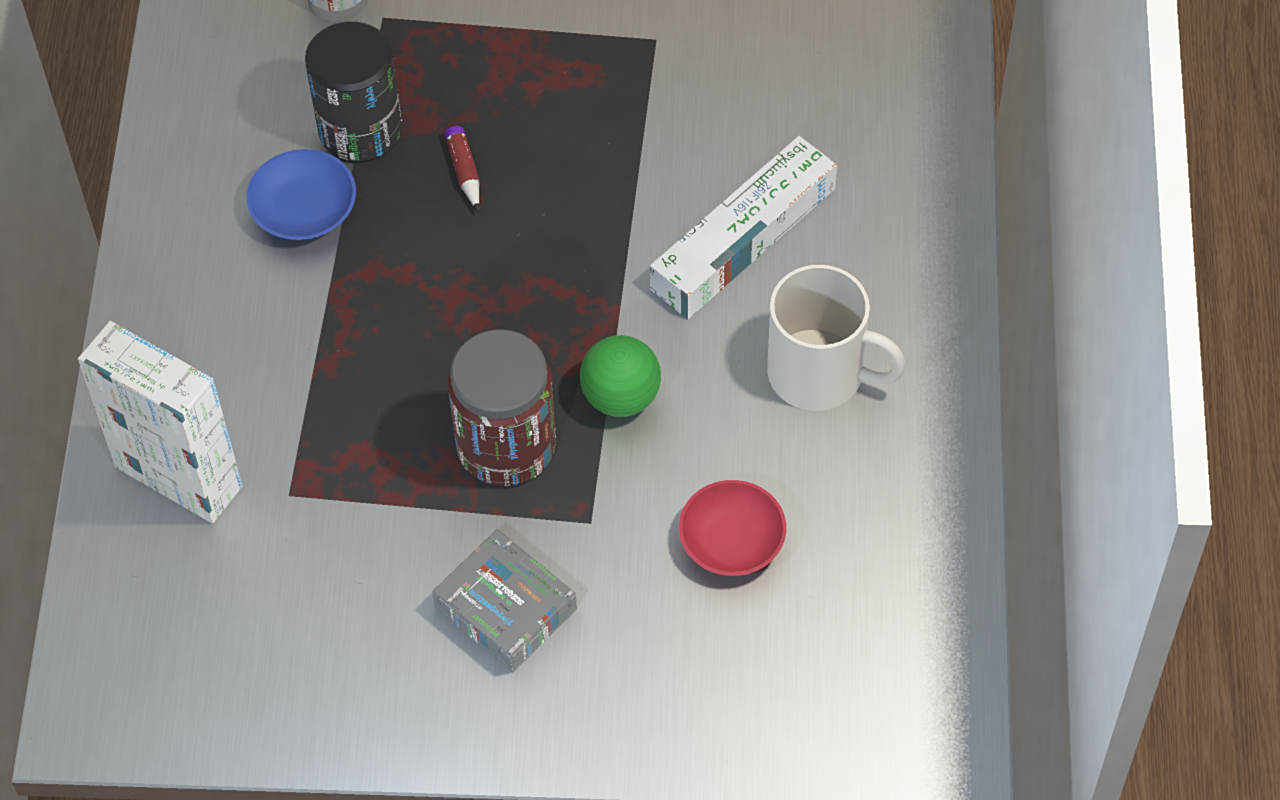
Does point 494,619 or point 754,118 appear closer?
point 494,619

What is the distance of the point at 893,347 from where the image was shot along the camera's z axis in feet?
7.564

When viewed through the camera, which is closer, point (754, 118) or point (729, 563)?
point (729, 563)

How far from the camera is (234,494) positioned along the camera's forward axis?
2.333 m

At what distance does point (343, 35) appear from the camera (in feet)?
7.989

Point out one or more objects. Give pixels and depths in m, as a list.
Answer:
- box (742, 227): 2.417 m
- marker (463, 163): 2.479 m

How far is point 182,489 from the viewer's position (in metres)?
2.300

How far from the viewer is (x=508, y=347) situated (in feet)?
7.421

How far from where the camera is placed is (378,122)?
2.460 meters

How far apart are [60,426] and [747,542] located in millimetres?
1154

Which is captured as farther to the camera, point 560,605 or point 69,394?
point 69,394

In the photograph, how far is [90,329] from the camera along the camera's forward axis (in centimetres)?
241.9

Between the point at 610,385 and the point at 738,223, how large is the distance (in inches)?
7.91

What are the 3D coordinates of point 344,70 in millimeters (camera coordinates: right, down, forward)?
(-249, -277, 2416)

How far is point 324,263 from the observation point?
96.46 inches

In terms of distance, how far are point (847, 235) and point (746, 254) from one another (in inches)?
3.78

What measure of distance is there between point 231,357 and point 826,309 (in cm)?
49.8

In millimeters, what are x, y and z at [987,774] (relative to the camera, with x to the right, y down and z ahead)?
(267, 287, 2204)
